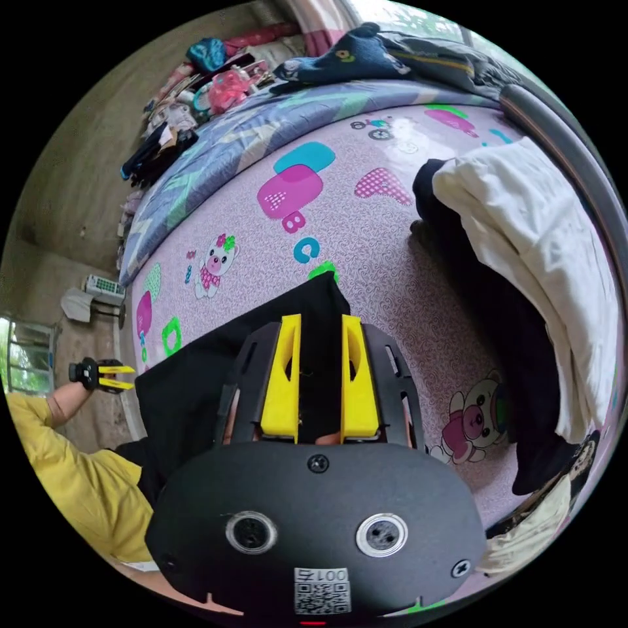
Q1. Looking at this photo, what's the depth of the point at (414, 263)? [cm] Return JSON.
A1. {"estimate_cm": 20.8}

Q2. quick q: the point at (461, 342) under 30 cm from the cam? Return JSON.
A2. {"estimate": true}

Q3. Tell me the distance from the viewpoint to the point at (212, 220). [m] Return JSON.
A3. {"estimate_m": 0.348}

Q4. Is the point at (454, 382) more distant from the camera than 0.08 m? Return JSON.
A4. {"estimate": true}

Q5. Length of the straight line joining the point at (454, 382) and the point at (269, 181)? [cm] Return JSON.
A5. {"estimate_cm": 46.7}

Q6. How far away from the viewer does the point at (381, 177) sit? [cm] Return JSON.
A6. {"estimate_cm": 23.8}

